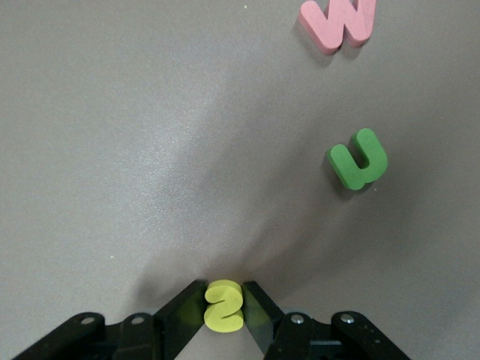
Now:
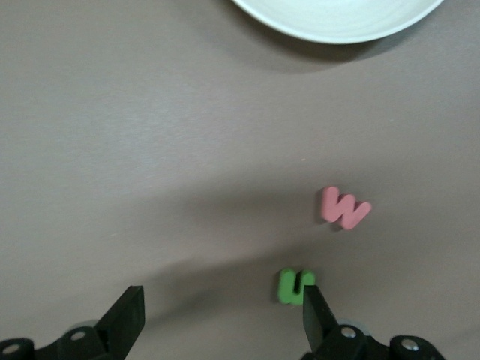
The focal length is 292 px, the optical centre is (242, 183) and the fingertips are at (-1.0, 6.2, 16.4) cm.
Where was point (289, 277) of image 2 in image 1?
[341, 154]
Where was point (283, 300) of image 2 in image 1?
[353, 187]
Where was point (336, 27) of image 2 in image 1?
out of view
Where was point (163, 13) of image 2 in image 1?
out of view
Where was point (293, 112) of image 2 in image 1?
out of view
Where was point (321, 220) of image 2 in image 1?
[326, 57]
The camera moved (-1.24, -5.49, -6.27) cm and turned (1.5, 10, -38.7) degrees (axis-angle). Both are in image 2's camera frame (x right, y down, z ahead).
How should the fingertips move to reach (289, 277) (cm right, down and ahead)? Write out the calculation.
Match in image 1: (341, 154)
Lens distortion: small
With the camera's turn undone = (341, 154) rotated by (-1.5, -10, 38.7) degrees = (285, 211)
Disparity in y = 211 − 277 = -66 px
Pixels from centre = 211 − 183 = 28 px
Depth = (focal length × move down − pixels from centre × move ahead) ÷ disparity = (292 × (-5.49) − 28 × (-6.27)) ÷ (-66) = (-1603.08 − (-175.56)) ÷ (-66) = -1427.52 ÷ (-66) = 21.6 cm
Right of the camera = (x − centre x) × depth ÷ focal length = (289 − 242) × 21.6 ÷ 292 = 3.5 cm
Down from the camera = (y − centre y) × depth ÷ focal length = (277 − 183) × 21.6 ÷ 292 = 7.0 cm
From the fingertips = (right, down, depth) − fingertips = (3.5, 7.0, 21.6) − (-1.0, 6.2, 16.4) = (4.5, 0.8, 5.2) cm
If I closed now, would that point be between the fingertips? no
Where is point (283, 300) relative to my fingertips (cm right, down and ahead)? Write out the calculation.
Match in image 1: (353, 187)
Lens distortion: small
With the camera's turn undone = (353, 187) rotated by (-1.5, -10, 38.7) degrees = (274, 243)
Disparity in y = 243 − 300 = -57 px
Pixels from centre = 243 − 183 = 60 px
Depth = (focal length × move down − pixels from centre × move ahead) ÷ disparity = (292 × (-5.49) − 60 × (-6.27)) ÷ (-57) = (-1603.08 − (-376.2)) ÷ (-57) = -1226.88 ÷ (-57) = 21.5 cm
Right of the camera = (x − centre x) × depth ÷ focal length = (283 − 242) × 21.5 ÷ 292 = 3.0 cm
Down from the camera = (y − centre y) × depth ÷ focal length = (300 − 183) × 21.5 ÷ 292 = 8.6 cm
From the fingertips = (right, down, depth) − fingertips = (3.0, 8.6, 21.5) − (-1.0, 6.2, 16.4) = (4.0, 2.4, 5.1) cm
If I closed now, would that point be between the fingertips? no
